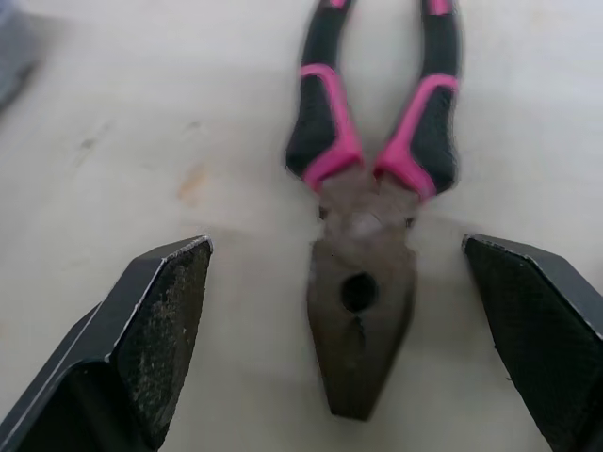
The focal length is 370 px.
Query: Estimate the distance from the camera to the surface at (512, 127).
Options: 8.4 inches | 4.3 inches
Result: 4.3 inches
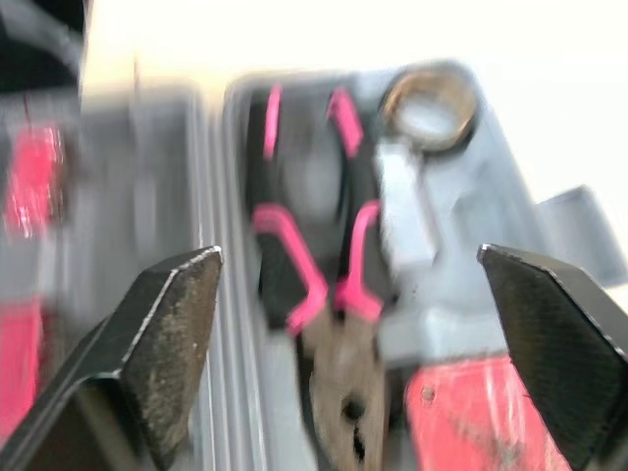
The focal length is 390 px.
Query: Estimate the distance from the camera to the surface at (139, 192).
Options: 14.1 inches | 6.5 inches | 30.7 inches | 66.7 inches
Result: 6.5 inches
